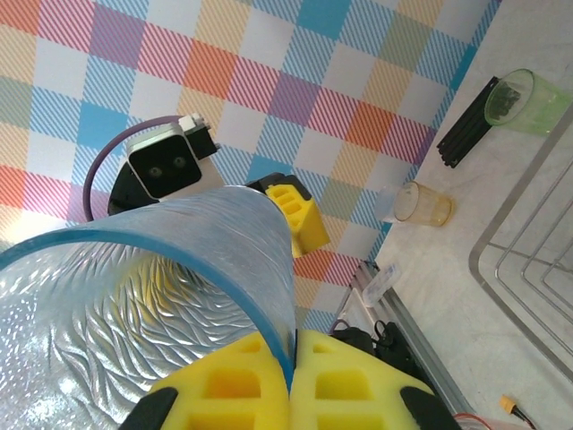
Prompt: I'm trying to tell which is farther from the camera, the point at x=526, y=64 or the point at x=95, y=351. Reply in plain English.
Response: Measured from the camera, the farther of the point at x=526, y=64 and the point at x=95, y=351 is the point at x=526, y=64.

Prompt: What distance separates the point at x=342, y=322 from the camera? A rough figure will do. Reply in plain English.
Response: From where the picture was taken, the point at x=342, y=322 is about 0.90 m away.

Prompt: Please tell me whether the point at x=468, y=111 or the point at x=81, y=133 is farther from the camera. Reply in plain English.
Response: Of the point at x=468, y=111 and the point at x=81, y=133, the one farther from the camera is the point at x=81, y=133.

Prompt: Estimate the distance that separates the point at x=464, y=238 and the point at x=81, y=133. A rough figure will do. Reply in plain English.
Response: The real-world distance between the point at x=464, y=238 and the point at x=81, y=133 is approximately 0.73 m.

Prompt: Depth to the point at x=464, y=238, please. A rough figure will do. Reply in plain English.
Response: Relative to the camera, the point at x=464, y=238 sits at a depth of 0.57 m.

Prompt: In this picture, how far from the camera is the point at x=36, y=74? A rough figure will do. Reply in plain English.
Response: As far as I can tell, the point at x=36, y=74 is 0.65 m from the camera.

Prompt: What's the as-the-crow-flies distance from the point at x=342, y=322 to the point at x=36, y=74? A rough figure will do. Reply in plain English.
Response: The distance from the point at x=342, y=322 to the point at x=36, y=74 is 0.85 m.

